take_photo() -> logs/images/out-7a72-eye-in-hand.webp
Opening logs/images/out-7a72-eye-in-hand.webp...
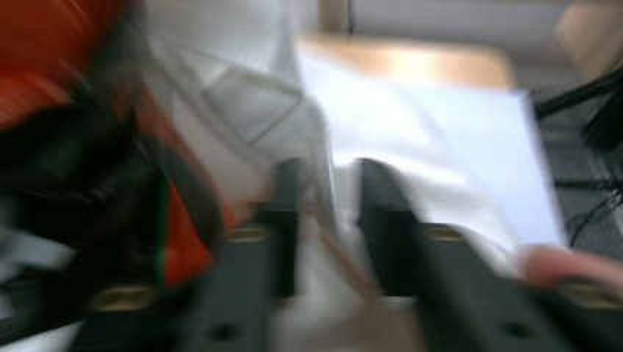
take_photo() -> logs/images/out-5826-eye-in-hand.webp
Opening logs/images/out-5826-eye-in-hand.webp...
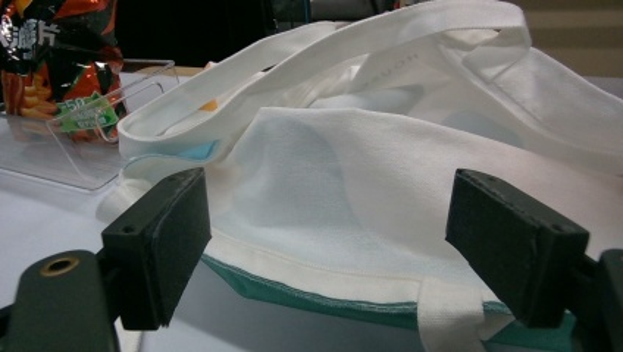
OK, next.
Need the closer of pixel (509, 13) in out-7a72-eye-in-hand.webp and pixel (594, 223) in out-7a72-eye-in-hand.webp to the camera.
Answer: Pixel (594, 223) in out-7a72-eye-in-hand.webp.
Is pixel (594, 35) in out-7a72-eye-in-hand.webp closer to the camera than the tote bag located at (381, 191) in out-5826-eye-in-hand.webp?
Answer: No.
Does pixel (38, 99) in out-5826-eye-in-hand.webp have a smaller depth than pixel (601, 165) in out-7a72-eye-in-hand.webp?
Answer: Yes.
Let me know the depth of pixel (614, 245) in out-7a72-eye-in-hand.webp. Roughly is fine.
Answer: 94 cm.
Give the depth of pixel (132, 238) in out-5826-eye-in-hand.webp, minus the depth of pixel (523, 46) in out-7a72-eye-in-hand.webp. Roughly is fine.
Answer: -154 cm.
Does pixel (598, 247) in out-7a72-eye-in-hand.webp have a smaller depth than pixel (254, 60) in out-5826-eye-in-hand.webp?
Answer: No.
